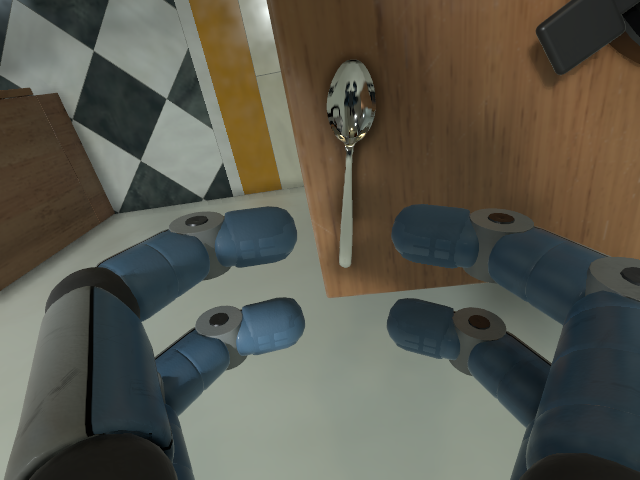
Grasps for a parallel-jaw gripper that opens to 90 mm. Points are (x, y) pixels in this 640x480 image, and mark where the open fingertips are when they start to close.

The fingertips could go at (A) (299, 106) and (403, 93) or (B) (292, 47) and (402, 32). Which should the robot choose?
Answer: A

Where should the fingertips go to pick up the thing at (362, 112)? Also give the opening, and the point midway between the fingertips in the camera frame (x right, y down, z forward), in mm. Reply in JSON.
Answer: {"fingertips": [[327, 160], [369, 162]], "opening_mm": 27, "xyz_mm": [18, -50, 225]}

